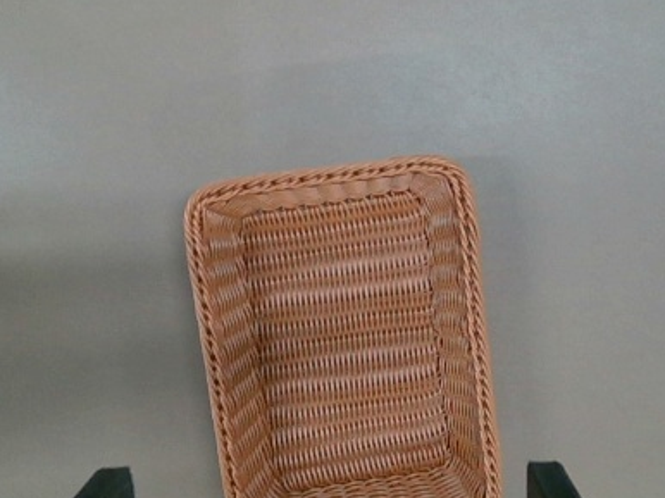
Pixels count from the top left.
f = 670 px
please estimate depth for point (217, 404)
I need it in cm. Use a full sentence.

Point (217, 404) appears at a camera distance of 59.4 cm.

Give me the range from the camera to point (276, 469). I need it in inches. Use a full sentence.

Seen from the camera, point (276, 469) lies at a depth of 25.9 in.

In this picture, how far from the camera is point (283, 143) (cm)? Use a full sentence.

Along the camera's viewing axis, point (283, 143) is 61.4 cm out.

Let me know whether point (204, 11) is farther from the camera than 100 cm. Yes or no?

No

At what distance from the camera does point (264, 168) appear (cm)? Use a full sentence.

The camera is separated from point (264, 168) by 61.8 cm.

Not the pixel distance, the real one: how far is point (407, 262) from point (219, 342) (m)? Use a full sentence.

As the crow flies, point (407, 262) to point (219, 342) is 0.184 m.

